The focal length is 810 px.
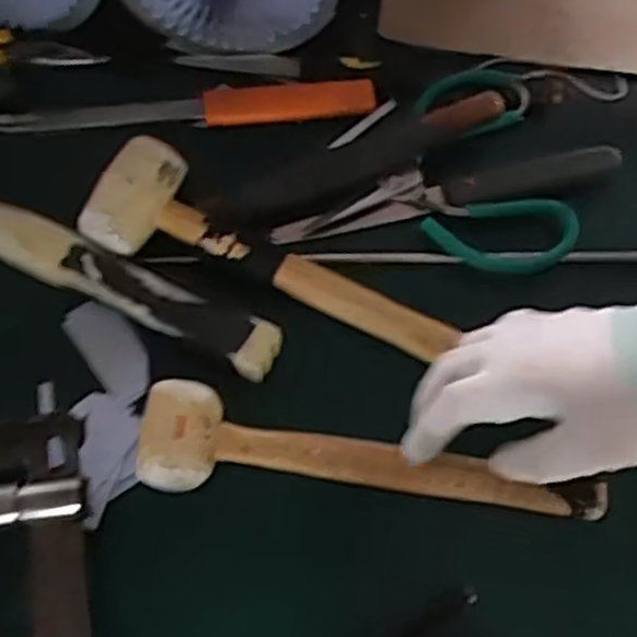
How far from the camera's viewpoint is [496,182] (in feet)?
1.799

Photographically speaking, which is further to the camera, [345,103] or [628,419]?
[345,103]

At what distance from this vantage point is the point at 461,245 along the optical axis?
0.529m

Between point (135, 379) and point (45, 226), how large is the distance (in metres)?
0.112

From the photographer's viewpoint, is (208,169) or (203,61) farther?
(203,61)

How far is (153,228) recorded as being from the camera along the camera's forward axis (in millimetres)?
511

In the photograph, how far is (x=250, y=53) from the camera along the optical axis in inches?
23.63

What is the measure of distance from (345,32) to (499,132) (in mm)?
139

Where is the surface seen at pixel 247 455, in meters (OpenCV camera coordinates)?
(-0.040, 0.078, 0.460)

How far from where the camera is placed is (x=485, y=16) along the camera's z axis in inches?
24.25

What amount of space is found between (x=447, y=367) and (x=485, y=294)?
0.117 meters

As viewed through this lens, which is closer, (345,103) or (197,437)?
(197,437)

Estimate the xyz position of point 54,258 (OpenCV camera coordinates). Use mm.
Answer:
(-164, -37, 496)

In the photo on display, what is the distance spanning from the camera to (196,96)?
581mm

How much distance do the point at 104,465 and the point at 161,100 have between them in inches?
10.61

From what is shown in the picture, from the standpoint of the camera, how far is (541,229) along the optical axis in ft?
1.767

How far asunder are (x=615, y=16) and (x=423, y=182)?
221mm

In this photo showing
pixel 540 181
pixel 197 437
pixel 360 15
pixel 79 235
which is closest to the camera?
pixel 197 437

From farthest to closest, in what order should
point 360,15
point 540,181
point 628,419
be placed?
point 360,15 > point 540,181 > point 628,419

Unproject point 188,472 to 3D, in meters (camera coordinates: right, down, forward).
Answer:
(-0.072, 0.085, 0.444)

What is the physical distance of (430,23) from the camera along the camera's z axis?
2.007 ft

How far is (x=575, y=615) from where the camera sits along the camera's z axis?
539mm

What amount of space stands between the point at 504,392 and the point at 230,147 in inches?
10.82
